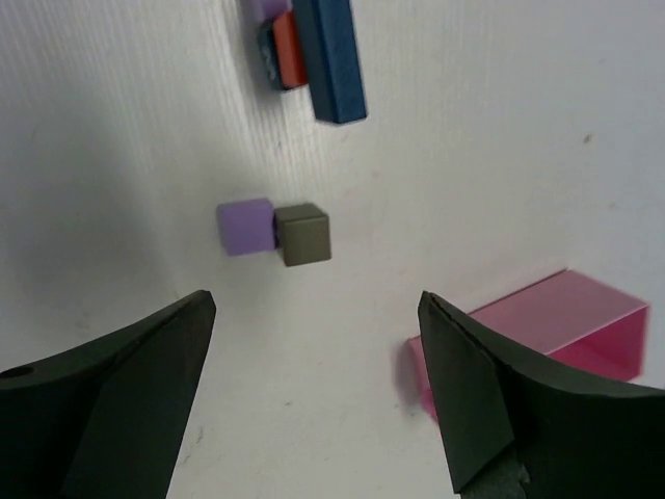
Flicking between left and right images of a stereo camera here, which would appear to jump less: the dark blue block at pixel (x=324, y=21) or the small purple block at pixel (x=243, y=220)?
The small purple block

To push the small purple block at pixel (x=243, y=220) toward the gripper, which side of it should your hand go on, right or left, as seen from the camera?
Left

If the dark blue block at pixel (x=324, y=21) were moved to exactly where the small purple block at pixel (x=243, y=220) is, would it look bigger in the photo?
No

